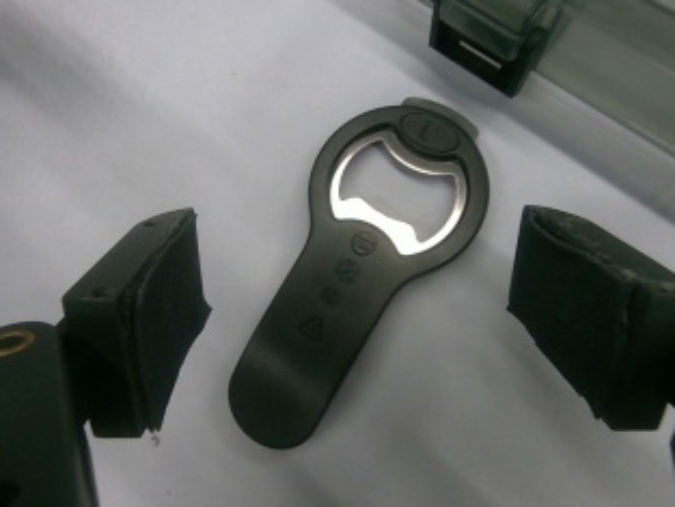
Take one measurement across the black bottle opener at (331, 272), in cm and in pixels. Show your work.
Real size ~ 9.5 cm
Edge pixels: (229, 397), (460, 117)
Size in pixels = sqrt((460 - 229)**2 + (397 - 117)**2) = 363 px
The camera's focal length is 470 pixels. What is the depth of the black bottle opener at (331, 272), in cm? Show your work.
Distance from the camera = focal length * real size / size in pixels = 470 * 9.5 / 363 = 12.3 cm
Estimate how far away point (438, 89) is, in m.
0.129
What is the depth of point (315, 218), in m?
0.122
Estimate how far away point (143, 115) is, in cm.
14.9
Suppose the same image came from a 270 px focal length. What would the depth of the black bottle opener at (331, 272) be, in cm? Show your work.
Distance from the camera = focal length * real size / size in pixels = 270 * 9.5 / 363 = 7.1 cm
